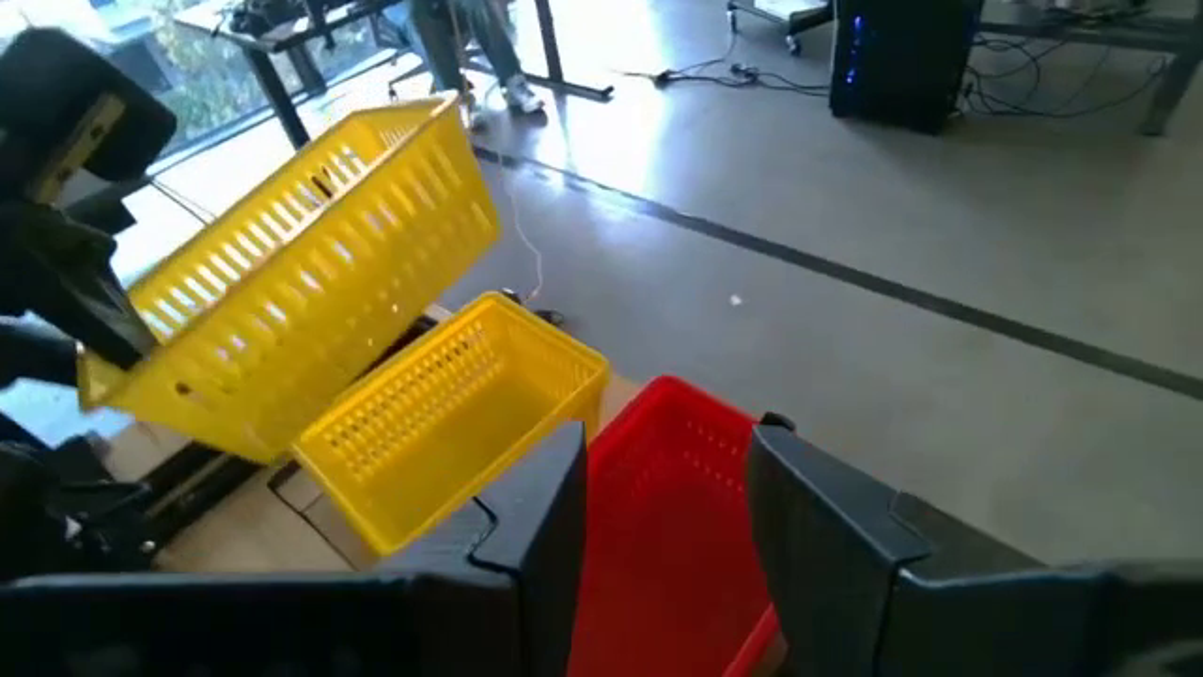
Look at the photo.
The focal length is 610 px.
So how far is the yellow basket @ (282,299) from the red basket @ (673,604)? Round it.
About 0.24 m.
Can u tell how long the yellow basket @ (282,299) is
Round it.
About 0.19 m.
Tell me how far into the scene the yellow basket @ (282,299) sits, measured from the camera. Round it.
About 0.27 m.
